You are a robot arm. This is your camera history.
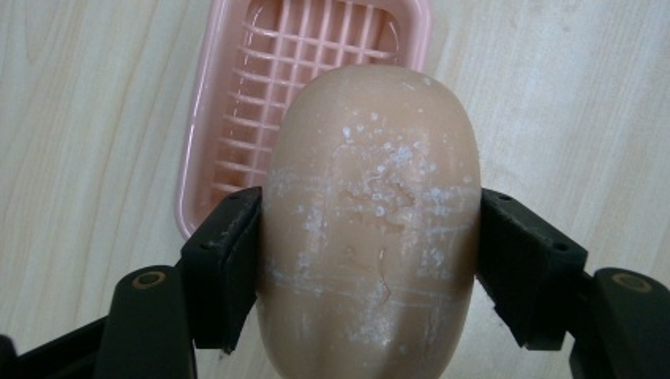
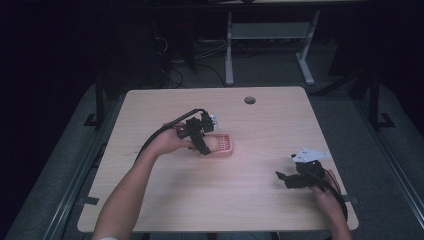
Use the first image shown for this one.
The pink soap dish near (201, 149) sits 13 centimetres from the camera.
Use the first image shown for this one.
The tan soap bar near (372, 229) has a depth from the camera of 7 centimetres.
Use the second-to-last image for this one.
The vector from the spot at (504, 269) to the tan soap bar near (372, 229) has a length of 3 centimetres.
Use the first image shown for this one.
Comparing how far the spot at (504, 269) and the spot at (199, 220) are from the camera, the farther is the spot at (199, 220).
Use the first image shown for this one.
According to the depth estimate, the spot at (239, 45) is 14 centimetres from the camera.
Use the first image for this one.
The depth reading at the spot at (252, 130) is 15 centimetres.
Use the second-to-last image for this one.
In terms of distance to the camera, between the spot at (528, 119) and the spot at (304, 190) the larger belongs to the spot at (528, 119).
